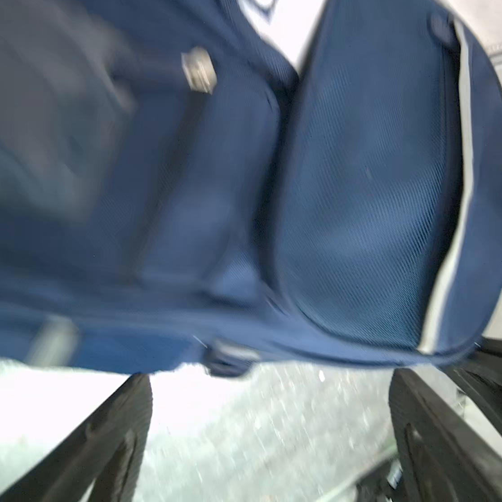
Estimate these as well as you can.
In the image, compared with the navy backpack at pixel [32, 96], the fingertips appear lower.
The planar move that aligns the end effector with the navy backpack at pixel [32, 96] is 0.106 m left and 0.075 m up.
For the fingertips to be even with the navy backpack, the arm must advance 0.081 m.
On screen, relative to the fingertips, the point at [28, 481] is lower.
